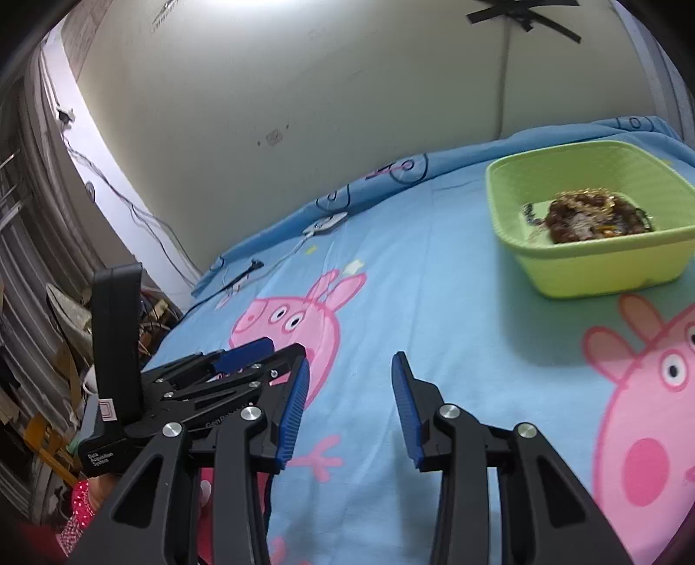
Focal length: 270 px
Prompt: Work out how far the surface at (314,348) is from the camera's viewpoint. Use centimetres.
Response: The depth is 23.6 cm.

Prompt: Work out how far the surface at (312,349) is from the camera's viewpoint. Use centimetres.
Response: The depth is 23.5 cm.

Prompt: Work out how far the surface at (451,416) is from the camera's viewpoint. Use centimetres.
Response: The depth is 7.3 cm.

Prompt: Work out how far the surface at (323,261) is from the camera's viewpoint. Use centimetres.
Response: The depth is 37.7 cm.

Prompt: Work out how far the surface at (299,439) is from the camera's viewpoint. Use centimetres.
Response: The depth is 16.5 cm.

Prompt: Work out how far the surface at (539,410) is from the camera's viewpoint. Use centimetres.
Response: The depth is 9.9 cm.

